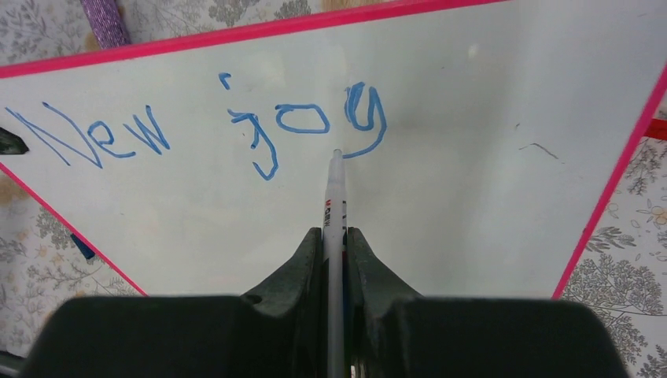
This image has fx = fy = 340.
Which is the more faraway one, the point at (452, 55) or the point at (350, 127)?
The point at (350, 127)

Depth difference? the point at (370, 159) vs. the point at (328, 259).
Around 99mm

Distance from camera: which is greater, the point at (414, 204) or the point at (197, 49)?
The point at (414, 204)

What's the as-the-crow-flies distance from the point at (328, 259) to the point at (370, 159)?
Around 110mm

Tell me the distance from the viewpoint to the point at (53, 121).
Around 216mm

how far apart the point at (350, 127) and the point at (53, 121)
Around 191mm

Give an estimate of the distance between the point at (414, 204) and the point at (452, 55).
Around 103mm

